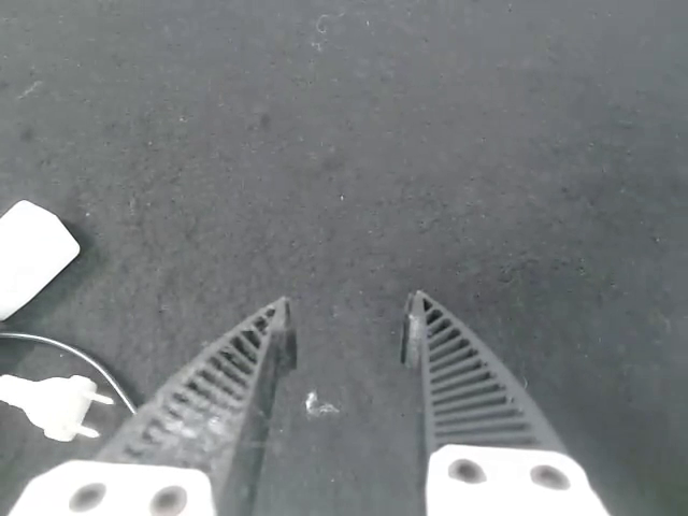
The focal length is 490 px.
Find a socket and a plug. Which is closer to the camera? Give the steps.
Socket: pixel (31, 257), depth: about 22.3 cm
Plug: pixel (54, 406), depth: about 19.0 cm
Depths: 19.0 < 22.3
Closer: plug
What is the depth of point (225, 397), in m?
0.097
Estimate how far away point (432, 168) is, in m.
0.217
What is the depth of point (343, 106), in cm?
23.9
